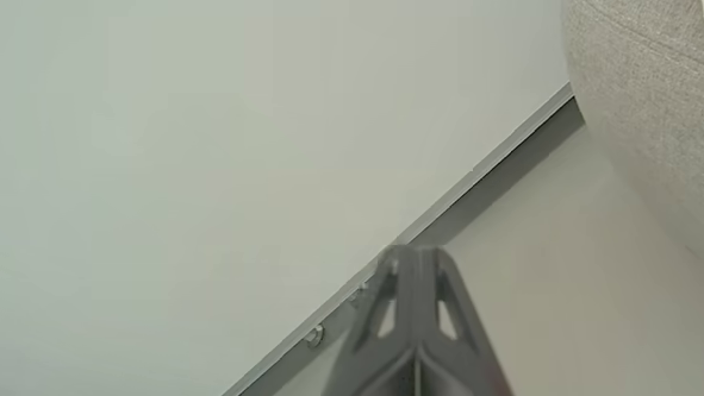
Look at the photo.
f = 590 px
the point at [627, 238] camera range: 59.6 cm
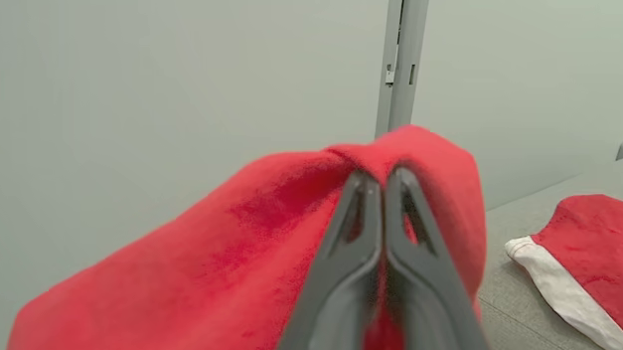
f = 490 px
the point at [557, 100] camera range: 107.9 cm
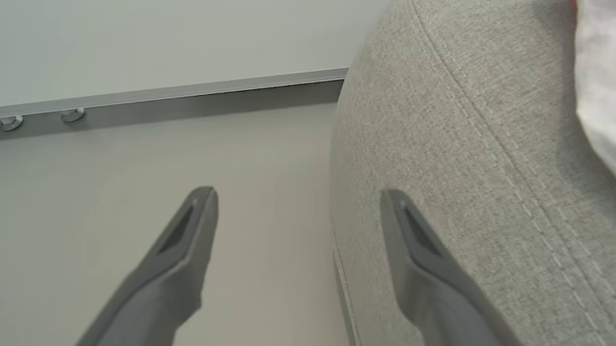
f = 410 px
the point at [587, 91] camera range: 13.2 cm
